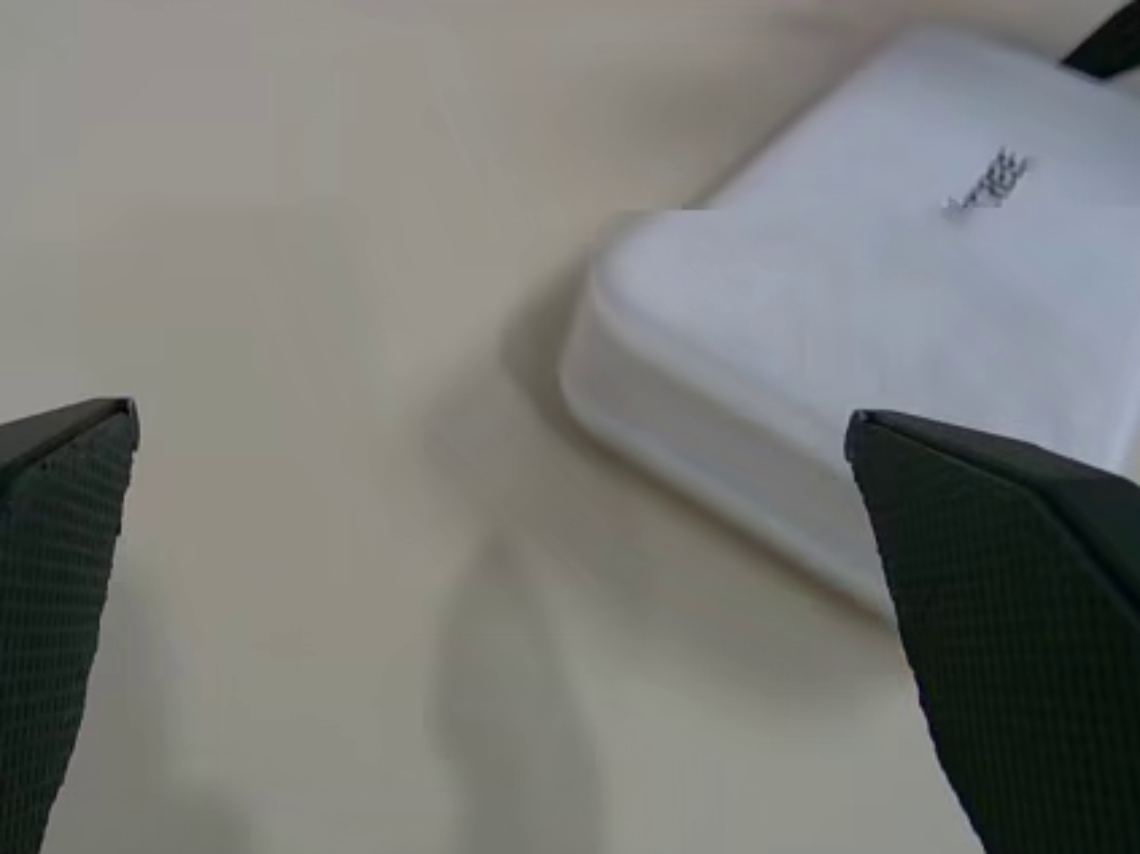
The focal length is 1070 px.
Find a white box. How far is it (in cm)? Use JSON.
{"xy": [820, 292], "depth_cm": 17.3}
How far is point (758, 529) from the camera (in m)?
0.166
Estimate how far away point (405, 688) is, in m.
0.148
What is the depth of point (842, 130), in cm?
21.4
